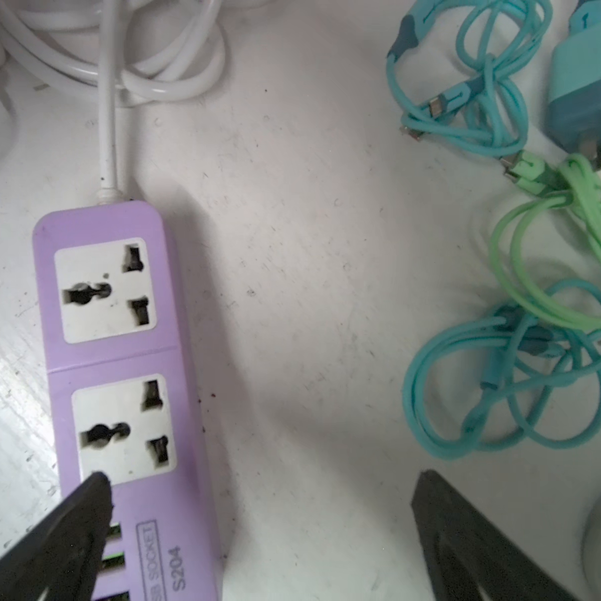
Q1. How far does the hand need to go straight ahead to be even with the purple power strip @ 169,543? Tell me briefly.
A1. Estimated 1 cm.

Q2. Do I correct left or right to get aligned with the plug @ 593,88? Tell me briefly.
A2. Looks like right.

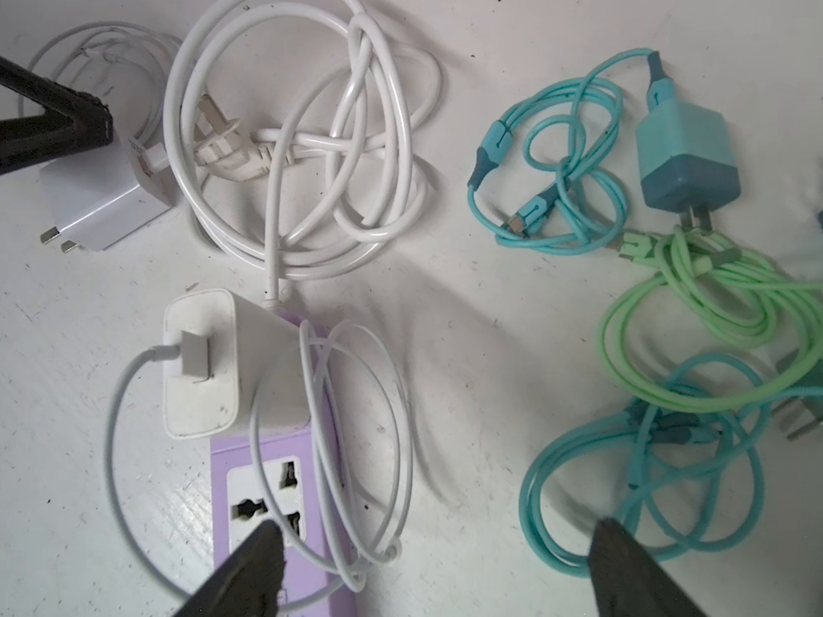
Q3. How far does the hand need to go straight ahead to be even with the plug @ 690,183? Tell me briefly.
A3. Estimated 13 cm.

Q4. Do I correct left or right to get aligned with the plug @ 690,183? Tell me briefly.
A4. Looks like right.

